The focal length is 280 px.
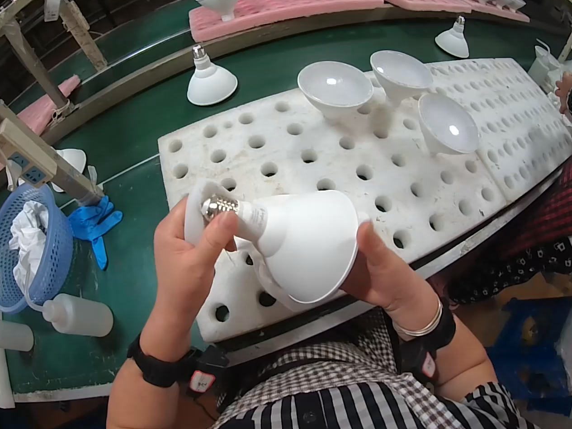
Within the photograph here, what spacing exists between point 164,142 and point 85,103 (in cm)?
33.2

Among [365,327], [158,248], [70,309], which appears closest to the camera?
[158,248]

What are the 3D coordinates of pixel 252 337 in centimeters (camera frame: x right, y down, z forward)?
(-4.6, 17.6, 36.9)

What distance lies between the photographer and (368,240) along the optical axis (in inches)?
8.35

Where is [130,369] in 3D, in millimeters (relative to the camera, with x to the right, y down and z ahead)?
(-163, 165, 228)

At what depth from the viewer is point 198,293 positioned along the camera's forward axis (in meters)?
0.224

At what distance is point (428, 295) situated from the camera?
0.846 feet

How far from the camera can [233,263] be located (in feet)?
1.242

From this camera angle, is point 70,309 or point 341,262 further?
point 70,309

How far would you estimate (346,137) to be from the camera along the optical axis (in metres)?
0.458

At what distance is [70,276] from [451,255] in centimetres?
70.4

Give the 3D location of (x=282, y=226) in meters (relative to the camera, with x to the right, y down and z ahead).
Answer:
(-0.003, 0.010, 0.239)

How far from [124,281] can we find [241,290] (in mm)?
220

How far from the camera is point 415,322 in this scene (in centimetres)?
26.1

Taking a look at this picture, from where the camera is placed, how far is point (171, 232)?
22.2 centimetres

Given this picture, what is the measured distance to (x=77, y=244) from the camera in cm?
43.9

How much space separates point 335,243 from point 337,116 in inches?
11.98

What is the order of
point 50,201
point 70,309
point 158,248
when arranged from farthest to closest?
point 50,201, point 70,309, point 158,248

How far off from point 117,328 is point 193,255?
308 millimetres

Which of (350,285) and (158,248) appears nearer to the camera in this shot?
(158,248)

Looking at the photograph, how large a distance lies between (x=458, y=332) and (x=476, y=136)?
30.2 cm

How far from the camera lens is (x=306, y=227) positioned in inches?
9.19

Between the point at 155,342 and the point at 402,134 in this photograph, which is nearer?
the point at 155,342
